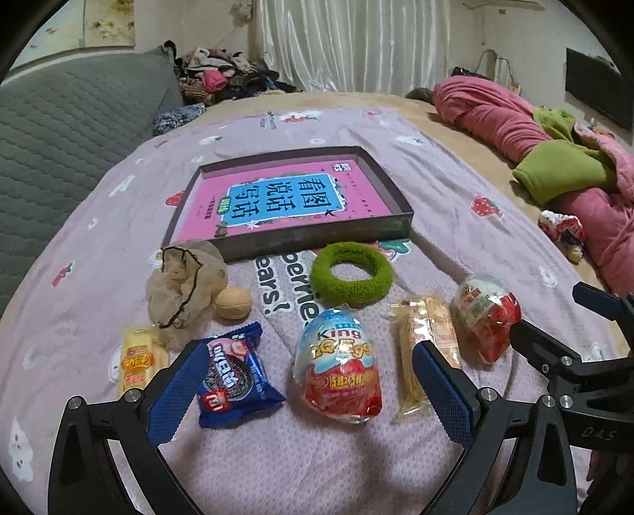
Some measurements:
depth of the orange biscuit pack near (423, 319) (centimeters): 17
estimated depth of the walnut near (234, 303) (centimeters): 20
lens-to-blue-red egg near (339, 369) distance (centimeters): 13
farther item, the pink book near (277, 202) vs the blue Oreo pack near (234, 376): pink book
distance to the dark tray near (317, 238) minus distance to the red egg near (487, 313) (centimeters): 12
direct distance the blue Oreo pack near (234, 376)–the yellow wafer pack near (137, 363) (centimeters): 9
the yellow wafer pack near (137, 363) z-depth (centimeters): 15
the point at (160, 99) distance from viewpoint (centimeters): 91
